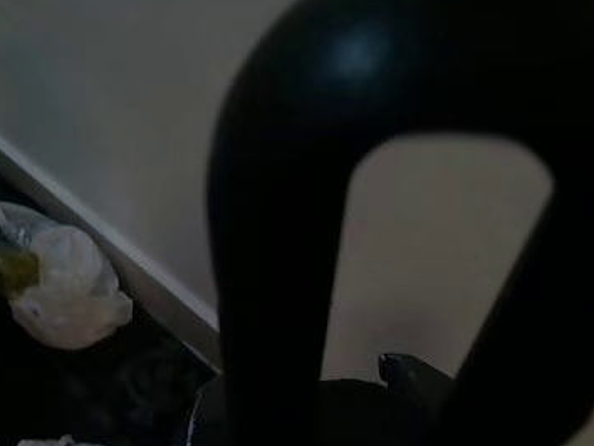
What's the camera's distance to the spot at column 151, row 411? It's about 71.0 centimetres away.
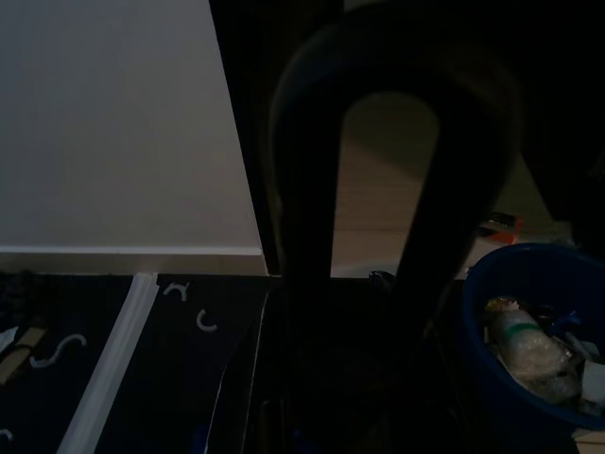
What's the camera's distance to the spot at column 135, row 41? It's about 57.4 centimetres away.
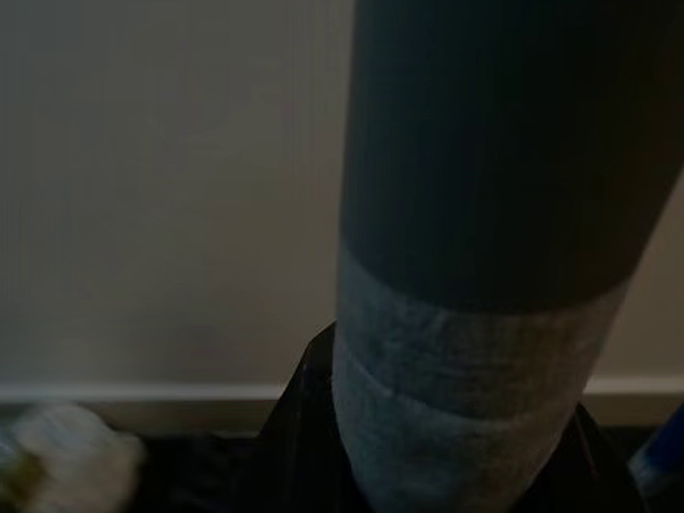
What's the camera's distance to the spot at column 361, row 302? It's about 5.6 centimetres away.
